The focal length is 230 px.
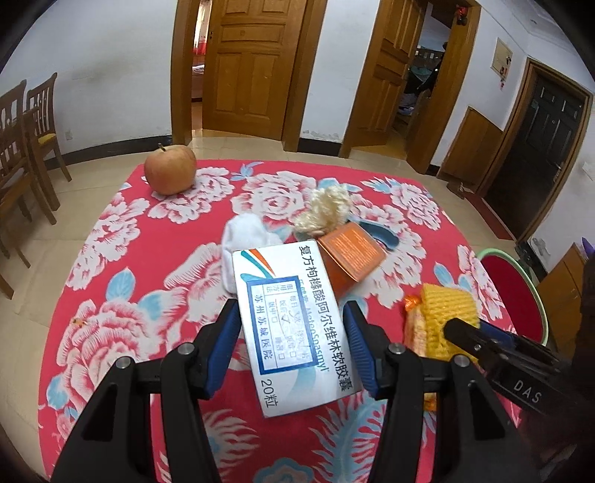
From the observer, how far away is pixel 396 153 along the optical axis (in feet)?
7.18

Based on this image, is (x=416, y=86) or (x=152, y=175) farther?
(x=416, y=86)

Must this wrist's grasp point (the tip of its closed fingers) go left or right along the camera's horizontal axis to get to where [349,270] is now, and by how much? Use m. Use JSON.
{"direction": "right", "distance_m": 0.041}

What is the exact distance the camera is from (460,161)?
1.84 metres

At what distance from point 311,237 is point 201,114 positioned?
255.4 cm

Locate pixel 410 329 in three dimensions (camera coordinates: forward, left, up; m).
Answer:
(0.172, -0.101, -0.073)

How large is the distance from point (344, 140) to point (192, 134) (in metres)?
1.33

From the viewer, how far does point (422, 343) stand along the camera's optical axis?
0.15m

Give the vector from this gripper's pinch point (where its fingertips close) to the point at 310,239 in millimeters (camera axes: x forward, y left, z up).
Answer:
(116, -17, 42)

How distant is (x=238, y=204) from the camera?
27.1 centimetres

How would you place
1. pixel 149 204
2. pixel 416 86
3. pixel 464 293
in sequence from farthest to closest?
1. pixel 416 86
2. pixel 149 204
3. pixel 464 293

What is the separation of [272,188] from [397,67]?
2.30 m

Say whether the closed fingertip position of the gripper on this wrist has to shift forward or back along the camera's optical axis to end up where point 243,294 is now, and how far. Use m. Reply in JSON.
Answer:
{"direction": "back", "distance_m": 0.021}

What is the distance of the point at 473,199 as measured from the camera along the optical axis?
6.316 feet

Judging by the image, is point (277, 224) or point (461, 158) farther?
point (461, 158)

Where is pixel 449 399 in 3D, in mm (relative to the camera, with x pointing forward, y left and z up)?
(49, -51, -51)

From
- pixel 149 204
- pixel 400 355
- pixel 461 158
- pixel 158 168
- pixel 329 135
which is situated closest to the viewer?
pixel 400 355

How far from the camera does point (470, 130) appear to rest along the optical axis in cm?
154.4

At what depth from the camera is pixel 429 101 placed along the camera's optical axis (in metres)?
1.59

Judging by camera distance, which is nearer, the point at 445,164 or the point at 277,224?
the point at 277,224

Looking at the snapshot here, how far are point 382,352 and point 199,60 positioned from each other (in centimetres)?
333.0

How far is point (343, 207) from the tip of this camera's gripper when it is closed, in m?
0.12

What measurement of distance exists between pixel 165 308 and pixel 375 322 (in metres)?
0.18

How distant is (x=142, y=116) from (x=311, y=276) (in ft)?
6.15

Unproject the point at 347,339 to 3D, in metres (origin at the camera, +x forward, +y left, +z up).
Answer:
(0.105, -0.026, -0.046)

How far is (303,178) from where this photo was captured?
1.105 ft

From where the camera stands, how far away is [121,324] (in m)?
0.14
